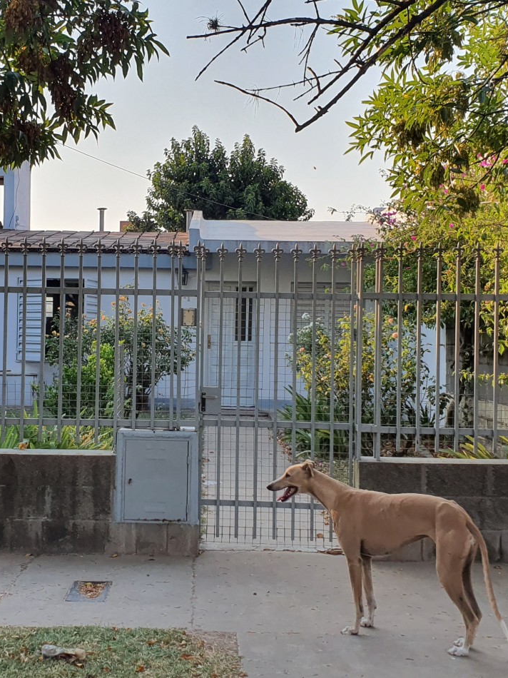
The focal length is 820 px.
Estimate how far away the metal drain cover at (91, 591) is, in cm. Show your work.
Endpoints: (65, 599), (111, 582)
Real size ~ 31.0 cm
Size in the image = sqrt((111 - 65)**2 + (599 - 582)**2) = 49 px
Distance from the camera = focal length * real size / size in the image = 820 * 31.0 / 49 = 518.8 cm
